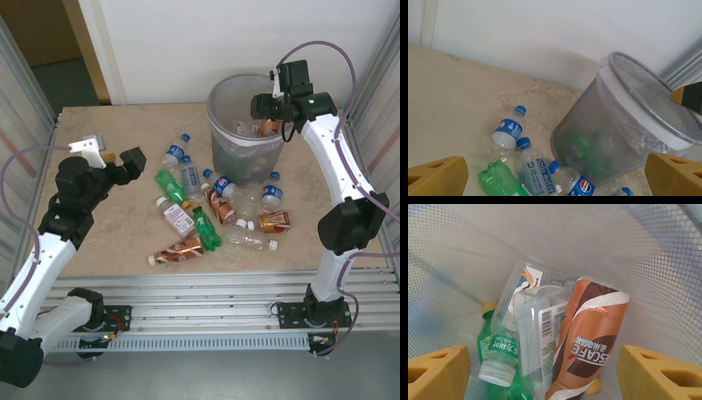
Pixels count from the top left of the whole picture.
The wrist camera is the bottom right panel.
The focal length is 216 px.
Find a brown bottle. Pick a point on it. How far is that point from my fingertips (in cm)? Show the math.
Where the fingertips would meet: pixel (543, 355), depth ≈ 9.4 cm
Brown bottle: pixel (589, 345), depth ≈ 20.0 cm
Ahead = object depth - fingertip depth = 20.0 - 9.4 = 10.6 cm
Right of the fingertips ≈ 4.3 cm
Down from the fingertips ≈ 2.9 cm
Total distance = √(ahead² + right² + down²) = √(10.6² + 4.3² + 2.9²) = 11.8 cm
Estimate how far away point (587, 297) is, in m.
0.21
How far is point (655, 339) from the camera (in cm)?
16.4
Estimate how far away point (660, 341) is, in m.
0.16
